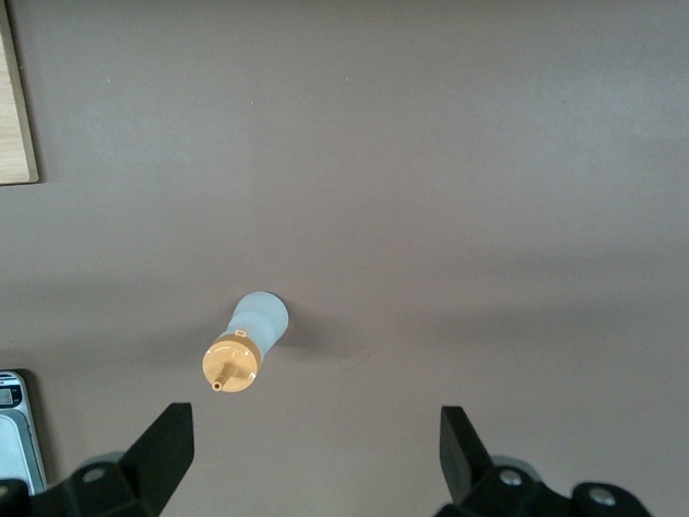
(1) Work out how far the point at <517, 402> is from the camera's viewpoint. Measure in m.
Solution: 0.575 meters
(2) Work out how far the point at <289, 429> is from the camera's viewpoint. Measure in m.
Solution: 0.590 meters
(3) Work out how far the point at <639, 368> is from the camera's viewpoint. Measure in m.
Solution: 0.562 meters
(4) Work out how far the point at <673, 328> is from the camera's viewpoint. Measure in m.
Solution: 0.551 meters
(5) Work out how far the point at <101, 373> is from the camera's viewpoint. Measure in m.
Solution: 0.582 meters
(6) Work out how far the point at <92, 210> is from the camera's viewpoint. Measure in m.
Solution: 0.543 meters
